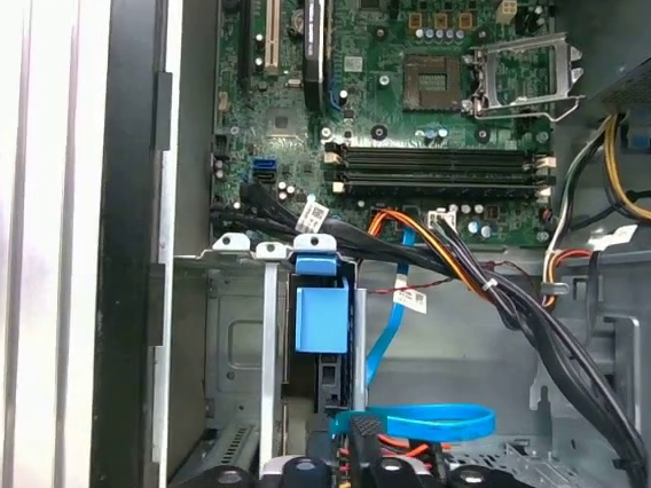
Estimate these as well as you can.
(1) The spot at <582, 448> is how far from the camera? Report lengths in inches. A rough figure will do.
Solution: 11 inches
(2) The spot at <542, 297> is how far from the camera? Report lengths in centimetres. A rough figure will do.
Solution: 32 centimetres
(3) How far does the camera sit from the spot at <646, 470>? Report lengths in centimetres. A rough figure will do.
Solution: 20 centimetres
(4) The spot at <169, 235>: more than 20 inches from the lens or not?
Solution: no
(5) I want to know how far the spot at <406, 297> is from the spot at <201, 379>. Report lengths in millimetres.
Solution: 155 millimetres
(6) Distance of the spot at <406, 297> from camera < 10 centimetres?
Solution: no
